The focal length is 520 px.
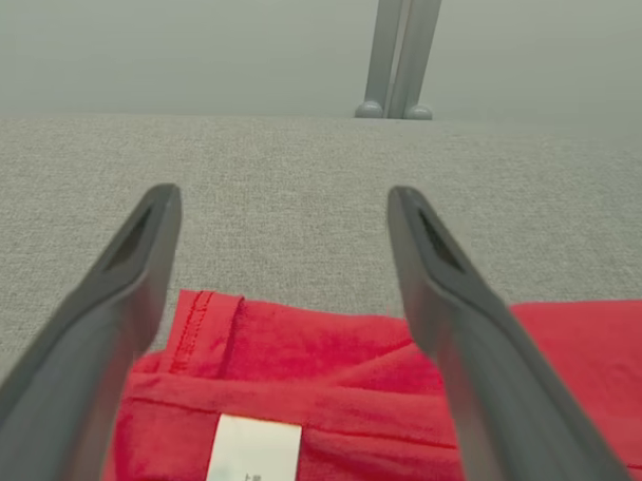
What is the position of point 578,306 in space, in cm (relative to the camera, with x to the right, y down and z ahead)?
(11.5, 2.9, 24.9)

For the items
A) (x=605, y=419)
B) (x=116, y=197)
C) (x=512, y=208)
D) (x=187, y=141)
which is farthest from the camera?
(x=187, y=141)

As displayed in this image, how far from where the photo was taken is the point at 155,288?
84 millimetres

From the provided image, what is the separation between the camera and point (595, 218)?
1.082ft

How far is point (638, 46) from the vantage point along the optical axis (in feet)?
2.316

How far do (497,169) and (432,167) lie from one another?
4.6 centimetres

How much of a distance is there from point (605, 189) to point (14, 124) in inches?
16.82

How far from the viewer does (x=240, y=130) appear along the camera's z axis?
0.387m

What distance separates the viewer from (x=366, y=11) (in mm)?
646

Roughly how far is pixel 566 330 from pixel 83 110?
671mm

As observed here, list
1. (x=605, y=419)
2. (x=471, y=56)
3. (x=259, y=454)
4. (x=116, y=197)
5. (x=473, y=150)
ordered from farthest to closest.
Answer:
(x=471, y=56) > (x=473, y=150) > (x=116, y=197) > (x=605, y=419) > (x=259, y=454)

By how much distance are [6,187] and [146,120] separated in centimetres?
11.8

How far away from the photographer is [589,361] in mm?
224

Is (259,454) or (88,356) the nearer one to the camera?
(88,356)

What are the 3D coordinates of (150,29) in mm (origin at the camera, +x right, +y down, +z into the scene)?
(-221, -275, 627)

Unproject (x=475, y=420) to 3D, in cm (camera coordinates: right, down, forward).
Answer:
(2.0, 2.4, 7.4)

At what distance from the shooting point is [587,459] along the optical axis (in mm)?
63

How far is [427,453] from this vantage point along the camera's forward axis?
0.174m

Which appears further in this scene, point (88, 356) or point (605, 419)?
point (605, 419)

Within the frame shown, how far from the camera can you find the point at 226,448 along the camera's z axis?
16.3 centimetres

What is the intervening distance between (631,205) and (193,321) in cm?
29.0

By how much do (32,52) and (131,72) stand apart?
133mm

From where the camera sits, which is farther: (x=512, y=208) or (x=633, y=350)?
(x=512, y=208)
